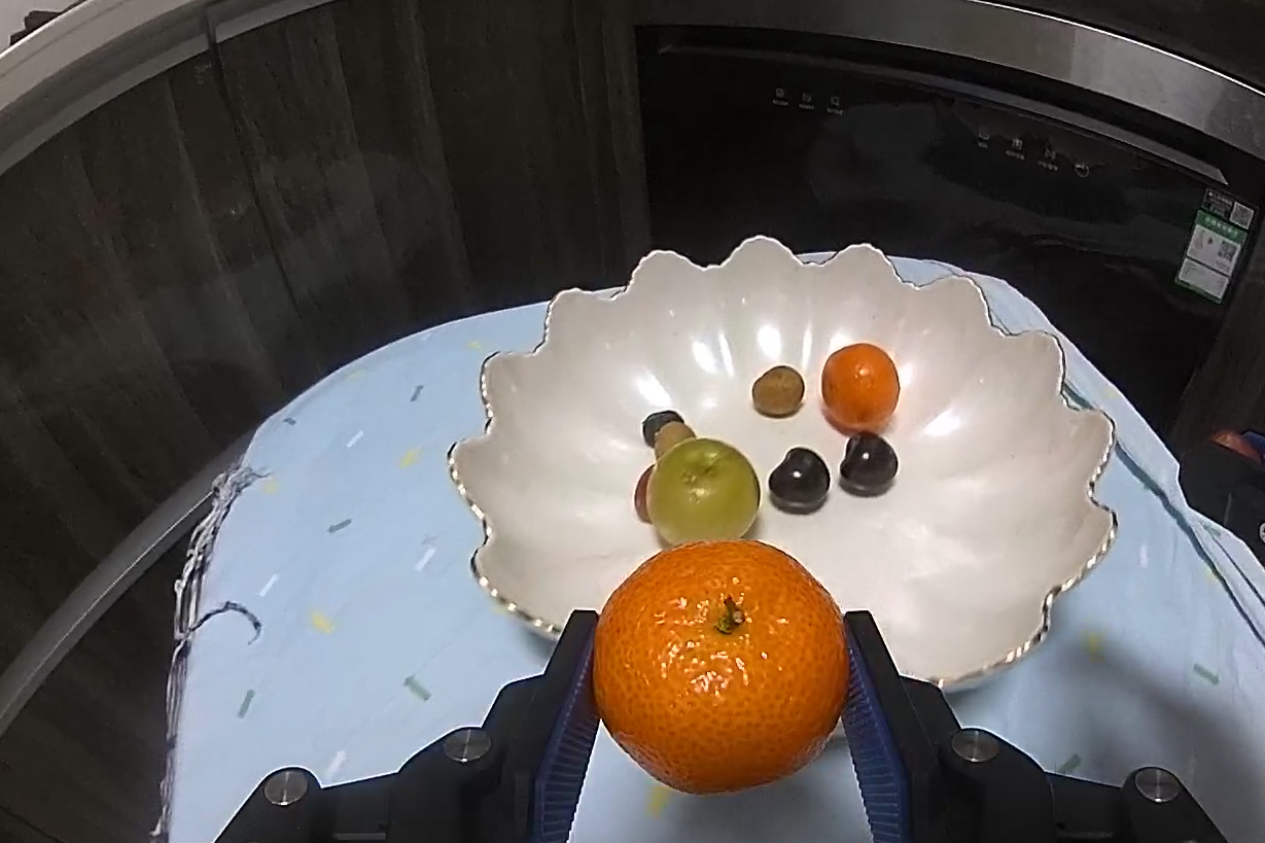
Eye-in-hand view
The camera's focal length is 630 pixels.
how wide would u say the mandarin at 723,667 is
43 mm
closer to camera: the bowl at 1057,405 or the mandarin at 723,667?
the mandarin
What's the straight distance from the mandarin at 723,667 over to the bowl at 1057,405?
247 mm
